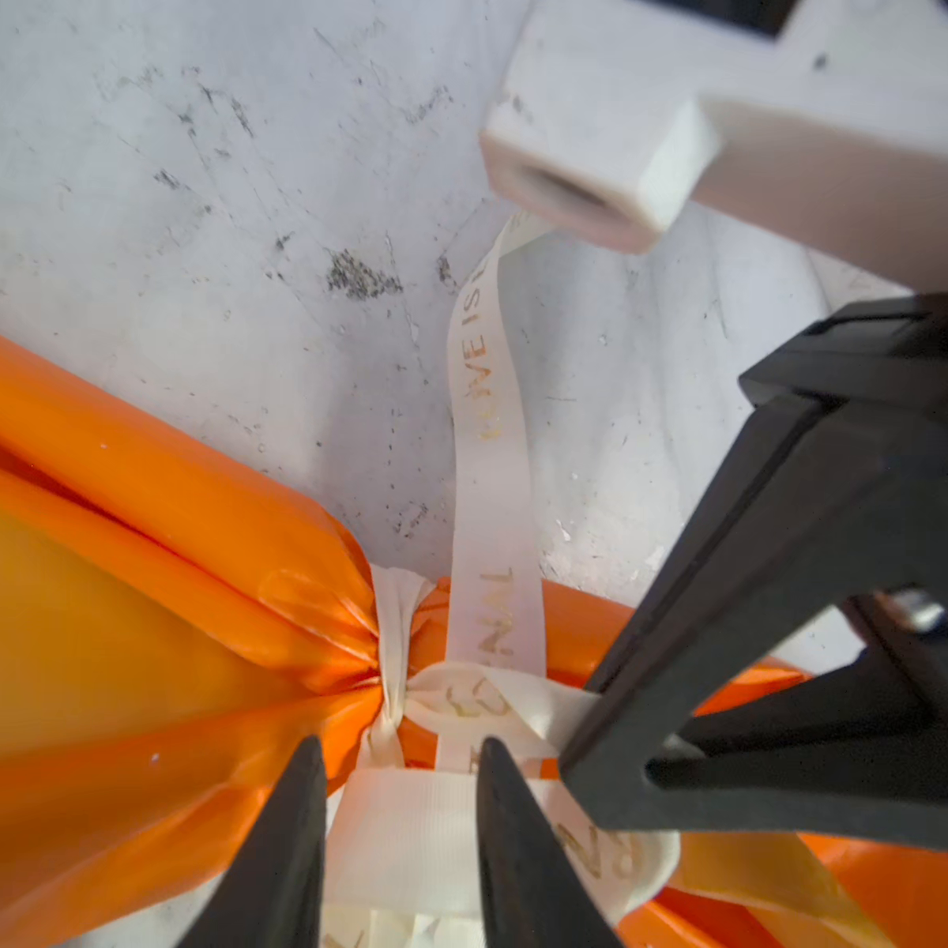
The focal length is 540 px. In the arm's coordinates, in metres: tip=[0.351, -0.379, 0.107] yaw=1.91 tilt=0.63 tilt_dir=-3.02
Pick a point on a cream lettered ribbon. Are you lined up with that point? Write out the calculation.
Cream lettered ribbon: at (502, 676)
Where the gripper would land if lowered vertically: (372, 703)
Gap right in the picture ≈ 0.024 m
Gap up in the picture ≈ 0.013 m
Picture right, in the arm's axes = (cos(yaw), sin(yaw)) = (cos(1.91), sin(1.91)) = (-0.333, 0.943)
Picture up, in the arm's axes = (-sin(yaw), cos(yaw)) = (-0.943, -0.333)
Move = gap right × picture right + gap up × picture up = 0.024 × (-0.333, 0.943) + 0.013 × (-0.943, -0.333) = (-0.020, 0.018) m
Goal = tip + move = (0.351, -0.379) + (-0.020, 0.018) = (0.331, -0.361) m
Length of the move = √((-0.020)² + 0.018²) = 0.027 m
Lined up (within 0.02 m)? 0.027 ≥ 0.02, so no
